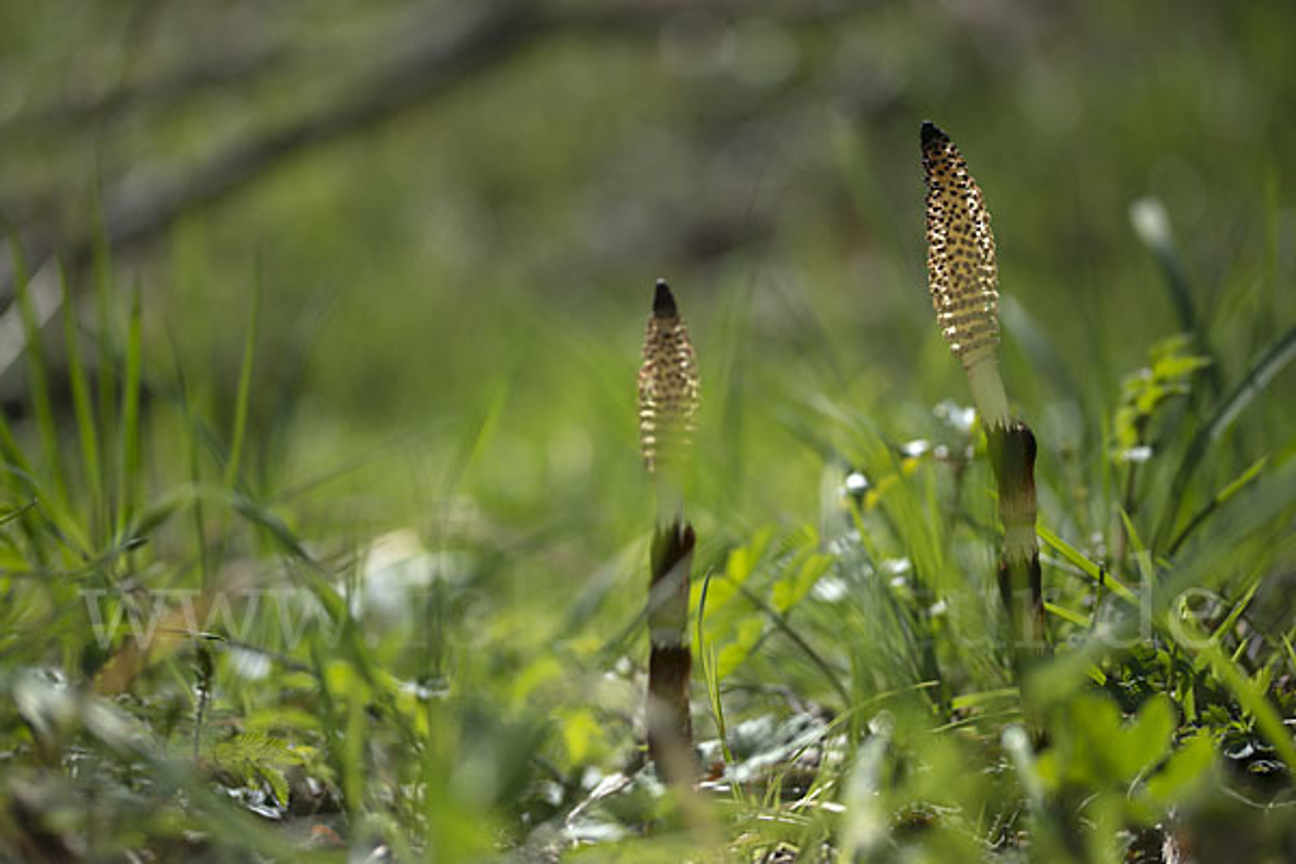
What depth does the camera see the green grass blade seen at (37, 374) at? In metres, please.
0.504m.

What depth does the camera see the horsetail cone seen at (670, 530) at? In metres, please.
0.406m.

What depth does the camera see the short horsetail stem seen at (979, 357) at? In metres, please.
0.367m.

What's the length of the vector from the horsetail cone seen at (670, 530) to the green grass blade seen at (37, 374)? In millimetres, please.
238mm.

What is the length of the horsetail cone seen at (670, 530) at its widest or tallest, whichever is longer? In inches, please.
5.2in.

